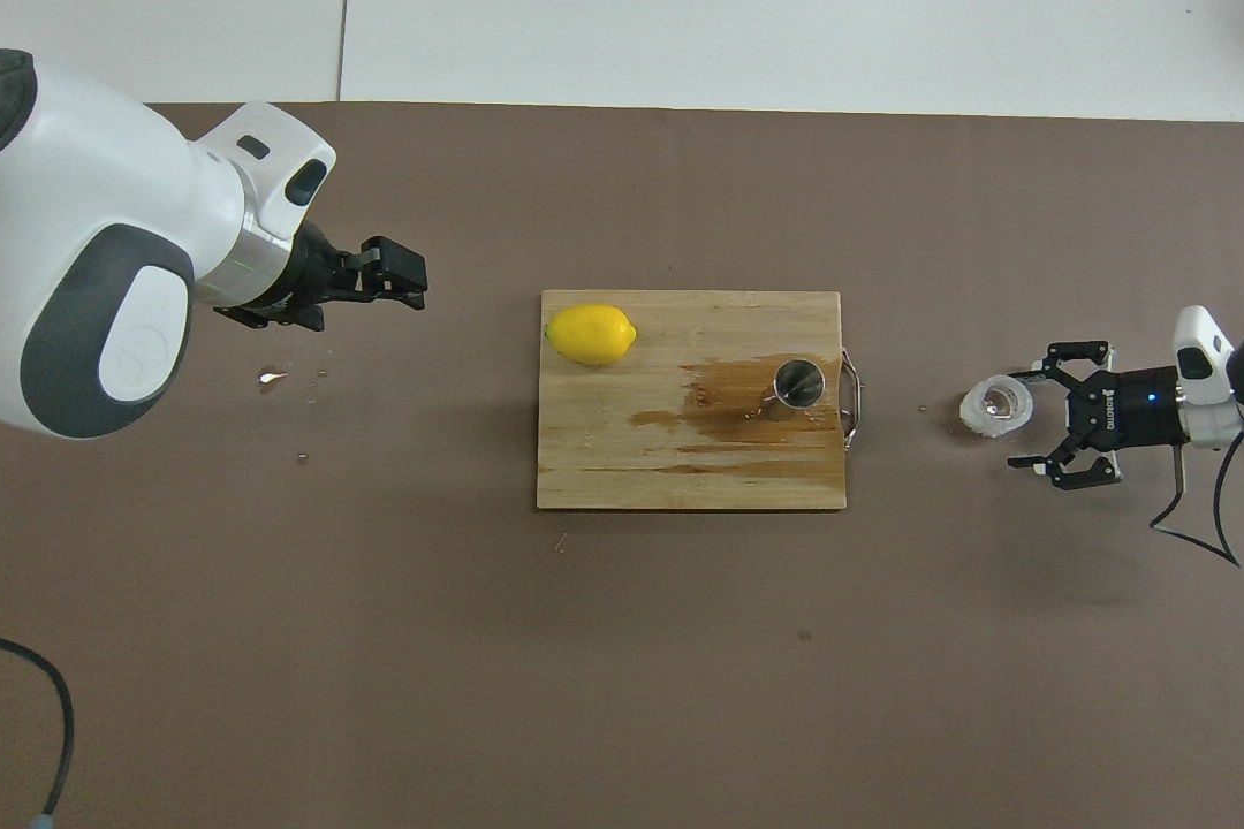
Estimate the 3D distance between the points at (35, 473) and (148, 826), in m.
0.393
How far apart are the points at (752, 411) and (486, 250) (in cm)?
35.4
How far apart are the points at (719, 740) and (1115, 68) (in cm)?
91.1
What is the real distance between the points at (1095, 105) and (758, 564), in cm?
67.7
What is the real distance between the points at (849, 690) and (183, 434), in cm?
77.5
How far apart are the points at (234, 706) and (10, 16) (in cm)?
86.2
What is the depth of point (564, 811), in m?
0.824
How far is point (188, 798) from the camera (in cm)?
81.5
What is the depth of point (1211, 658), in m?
0.852
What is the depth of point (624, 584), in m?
0.855
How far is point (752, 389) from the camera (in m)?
0.865
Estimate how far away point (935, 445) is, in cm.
88.4
